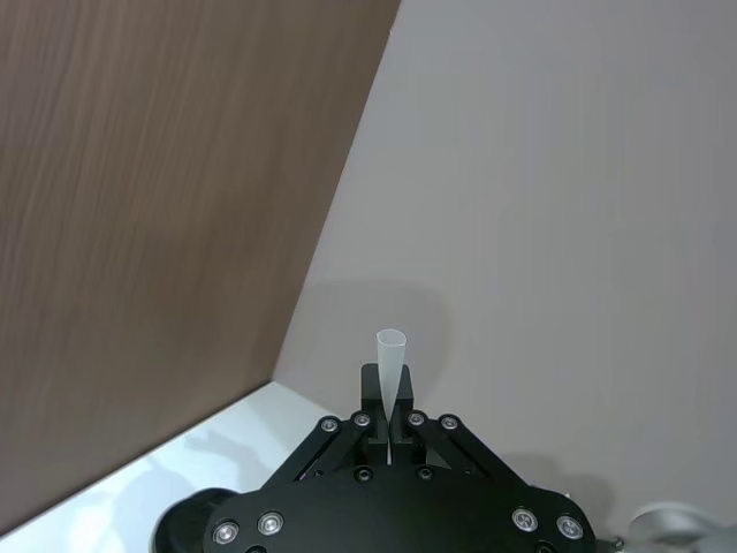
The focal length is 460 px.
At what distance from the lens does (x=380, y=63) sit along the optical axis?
672 millimetres

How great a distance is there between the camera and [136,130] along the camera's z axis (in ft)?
1.14

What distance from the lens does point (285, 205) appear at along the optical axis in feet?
1.98

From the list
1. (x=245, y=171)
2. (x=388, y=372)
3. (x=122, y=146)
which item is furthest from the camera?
(x=245, y=171)

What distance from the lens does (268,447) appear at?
2.098ft

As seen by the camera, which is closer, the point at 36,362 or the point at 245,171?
the point at 36,362

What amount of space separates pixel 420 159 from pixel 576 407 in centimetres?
43.1

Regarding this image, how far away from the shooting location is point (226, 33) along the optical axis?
0.39m

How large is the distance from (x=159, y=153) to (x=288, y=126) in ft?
0.63

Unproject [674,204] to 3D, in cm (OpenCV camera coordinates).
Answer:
(38.2, -9.3, 55.9)

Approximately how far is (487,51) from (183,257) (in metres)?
0.48

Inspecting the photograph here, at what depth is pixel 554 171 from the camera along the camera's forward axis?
1.996ft

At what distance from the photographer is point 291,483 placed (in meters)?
0.11

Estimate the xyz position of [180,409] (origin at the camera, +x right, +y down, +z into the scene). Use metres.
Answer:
(-0.239, 0.167, 0.576)

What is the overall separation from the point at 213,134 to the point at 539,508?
41.7cm

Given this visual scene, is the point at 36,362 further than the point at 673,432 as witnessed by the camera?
No

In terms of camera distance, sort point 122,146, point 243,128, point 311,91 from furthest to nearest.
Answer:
1. point 311,91
2. point 243,128
3. point 122,146

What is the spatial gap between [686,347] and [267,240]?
57.2cm

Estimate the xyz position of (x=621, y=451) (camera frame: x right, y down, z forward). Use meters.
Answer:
(0.367, 0.249, 0.648)

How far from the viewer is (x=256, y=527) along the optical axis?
104 millimetres

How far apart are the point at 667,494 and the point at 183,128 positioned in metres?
0.77

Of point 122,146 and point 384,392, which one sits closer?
point 384,392

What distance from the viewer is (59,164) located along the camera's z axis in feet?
0.99
